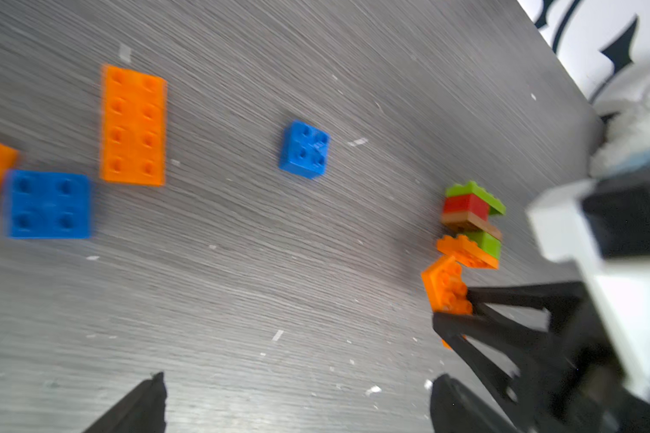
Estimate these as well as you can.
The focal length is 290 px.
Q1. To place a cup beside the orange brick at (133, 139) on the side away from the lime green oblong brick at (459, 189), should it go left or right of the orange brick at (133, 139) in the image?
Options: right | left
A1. left

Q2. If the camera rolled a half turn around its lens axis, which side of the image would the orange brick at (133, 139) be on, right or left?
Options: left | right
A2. right

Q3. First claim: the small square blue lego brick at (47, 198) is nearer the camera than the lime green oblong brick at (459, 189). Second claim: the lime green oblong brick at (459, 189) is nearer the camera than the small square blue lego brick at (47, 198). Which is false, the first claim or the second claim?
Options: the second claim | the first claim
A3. the second claim

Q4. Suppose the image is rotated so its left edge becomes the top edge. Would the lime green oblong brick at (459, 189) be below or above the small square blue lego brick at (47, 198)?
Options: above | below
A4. below

